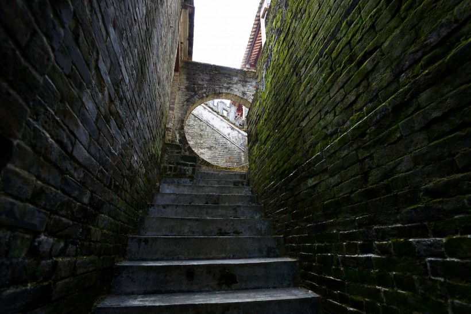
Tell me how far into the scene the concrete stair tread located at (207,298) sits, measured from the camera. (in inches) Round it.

63 in

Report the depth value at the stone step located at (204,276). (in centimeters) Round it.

173 cm

